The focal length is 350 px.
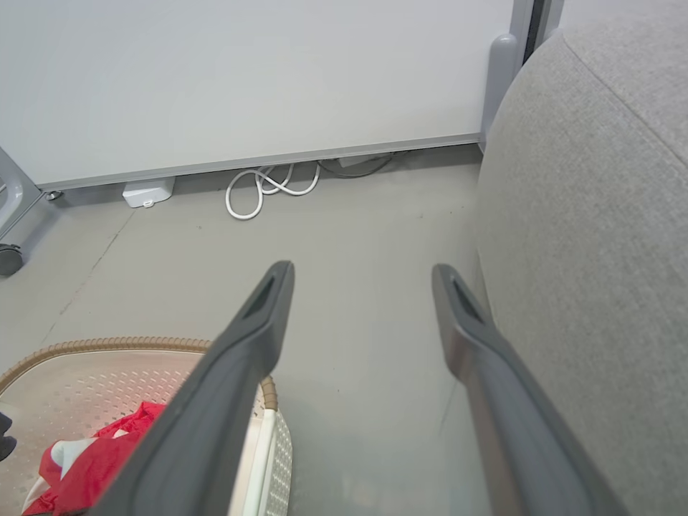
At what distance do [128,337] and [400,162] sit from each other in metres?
0.58

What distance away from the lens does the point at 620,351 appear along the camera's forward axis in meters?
0.14

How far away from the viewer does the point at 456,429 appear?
0.39 meters

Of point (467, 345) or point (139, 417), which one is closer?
point (467, 345)

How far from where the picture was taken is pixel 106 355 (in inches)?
14.08

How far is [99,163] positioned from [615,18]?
833 millimetres

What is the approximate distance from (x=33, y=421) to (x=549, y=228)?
1.667 ft

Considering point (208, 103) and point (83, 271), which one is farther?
point (83, 271)

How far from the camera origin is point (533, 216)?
22.9 centimetres

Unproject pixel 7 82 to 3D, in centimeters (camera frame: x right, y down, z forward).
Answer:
(-56.7, -29.6, 58.7)

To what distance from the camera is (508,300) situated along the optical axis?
0.28 meters

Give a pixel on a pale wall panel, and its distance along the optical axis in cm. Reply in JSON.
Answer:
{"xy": [233, 79], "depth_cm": 57.5}

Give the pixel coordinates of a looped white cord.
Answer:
[268, 190]

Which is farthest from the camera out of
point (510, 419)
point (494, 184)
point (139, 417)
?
point (139, 417)

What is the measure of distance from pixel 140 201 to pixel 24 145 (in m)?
0.22

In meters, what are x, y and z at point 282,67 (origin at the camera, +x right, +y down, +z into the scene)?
(-0.098, -0.303, 0.557)

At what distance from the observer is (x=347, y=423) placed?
415 mm

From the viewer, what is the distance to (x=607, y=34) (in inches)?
8.71

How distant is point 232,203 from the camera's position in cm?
72.9
